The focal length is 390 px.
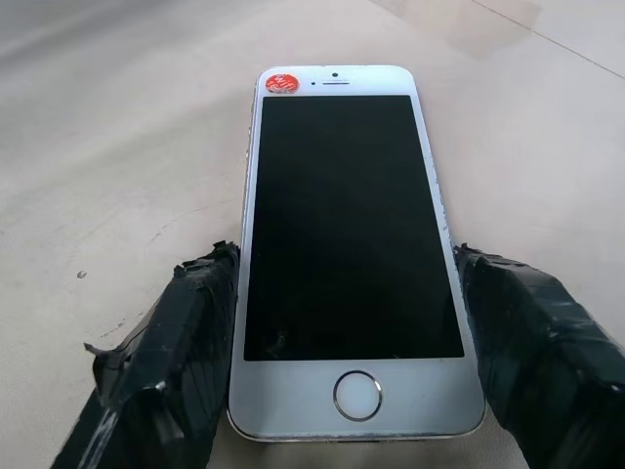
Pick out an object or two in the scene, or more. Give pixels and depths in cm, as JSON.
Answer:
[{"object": "white smartphone", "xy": [347, 225], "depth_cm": 10.6}]

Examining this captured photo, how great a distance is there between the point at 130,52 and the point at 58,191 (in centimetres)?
6.9

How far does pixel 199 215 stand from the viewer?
0.112 m

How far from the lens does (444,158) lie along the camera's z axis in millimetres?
123

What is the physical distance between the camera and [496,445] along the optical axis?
0.078m

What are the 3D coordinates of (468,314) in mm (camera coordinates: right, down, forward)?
(38, 19, 91)

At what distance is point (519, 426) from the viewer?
2.67 inches

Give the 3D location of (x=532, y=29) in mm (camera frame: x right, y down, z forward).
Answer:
(94, -85, 159)

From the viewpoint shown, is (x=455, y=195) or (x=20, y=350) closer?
(x=20, y=350)

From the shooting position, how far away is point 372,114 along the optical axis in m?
0.129

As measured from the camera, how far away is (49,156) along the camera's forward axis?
12.3 centimetres

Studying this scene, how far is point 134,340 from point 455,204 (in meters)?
0.092

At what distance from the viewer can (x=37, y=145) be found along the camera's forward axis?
0.126m

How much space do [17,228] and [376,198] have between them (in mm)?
104

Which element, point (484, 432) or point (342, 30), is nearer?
point (484, 432)

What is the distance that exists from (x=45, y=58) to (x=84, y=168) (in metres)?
0.064

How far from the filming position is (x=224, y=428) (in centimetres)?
8.0

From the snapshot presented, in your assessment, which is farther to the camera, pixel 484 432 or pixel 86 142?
pixel 86 142
